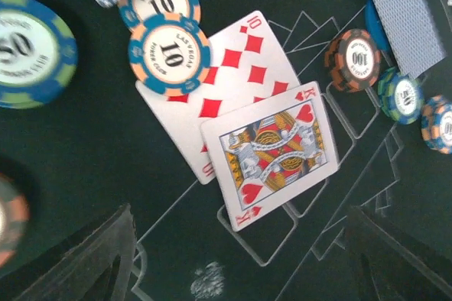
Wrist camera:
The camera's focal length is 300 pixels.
> Looking at a see-through print of this image from the printed side, is the card located at 271,147 to the right or left of the chip located at 169,50?
Right.
> After the chip located at 169,50 and the card located at 271,147 trade places, the chip located at 169,50 ends up on which side of where it started in the image, right or left?
Right.
